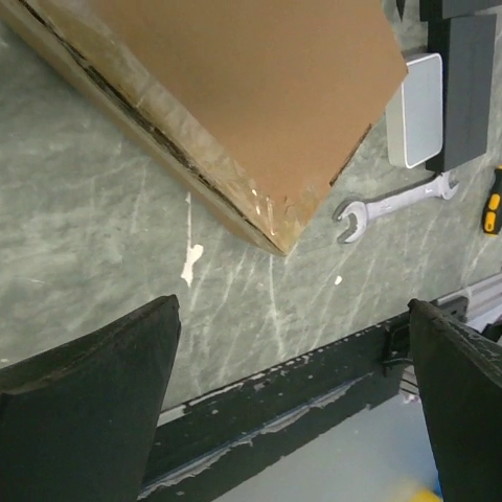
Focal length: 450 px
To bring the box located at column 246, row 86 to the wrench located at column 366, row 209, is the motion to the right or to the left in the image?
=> right
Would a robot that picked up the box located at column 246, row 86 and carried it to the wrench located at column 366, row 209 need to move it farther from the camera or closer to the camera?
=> farther
